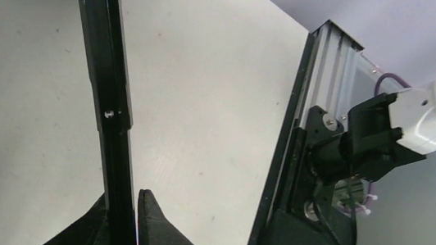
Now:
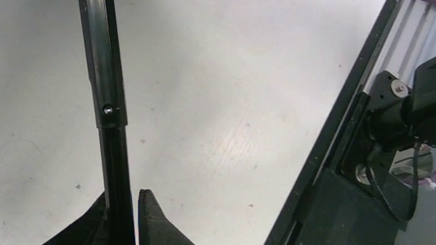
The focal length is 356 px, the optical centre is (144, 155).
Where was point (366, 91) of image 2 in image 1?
[302, 126]
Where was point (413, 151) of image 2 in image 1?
[346, 180]
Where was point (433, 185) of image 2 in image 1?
[368, 211]
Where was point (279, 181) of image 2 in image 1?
[237, 230]
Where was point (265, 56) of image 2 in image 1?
[210, 100]
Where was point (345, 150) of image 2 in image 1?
[292, 188]
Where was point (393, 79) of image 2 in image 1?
[324, 114]
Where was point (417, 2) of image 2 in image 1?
[331, 36]
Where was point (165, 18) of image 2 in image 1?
hidden
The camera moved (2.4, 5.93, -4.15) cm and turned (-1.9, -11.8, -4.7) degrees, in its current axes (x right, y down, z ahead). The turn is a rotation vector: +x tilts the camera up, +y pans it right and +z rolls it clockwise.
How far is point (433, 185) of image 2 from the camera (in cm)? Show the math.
Match in image 1: (368, 211)
Lens distortion: too large to triangulate
Depth: about 50.7 cm
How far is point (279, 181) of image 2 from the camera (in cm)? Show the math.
Match in image 1: (237, 230)
Lens distortion: small
Corrected for the turn = (237, 230) rotated by (1.9, 11.8, 4.7) degrees = (313, 234)
Shift in y = 234 - 181 = 53 px
Pixels from centre = 234 - 155 = 79 px
Depth = (focal length * move down - pixels from centre * move ahead) / shift = (356 * 5.93 - 79 * (-4.15)) / 53 = (2111.08 - (-327.85)) / 53 = 2438.93 / 53 = 46.0 cm
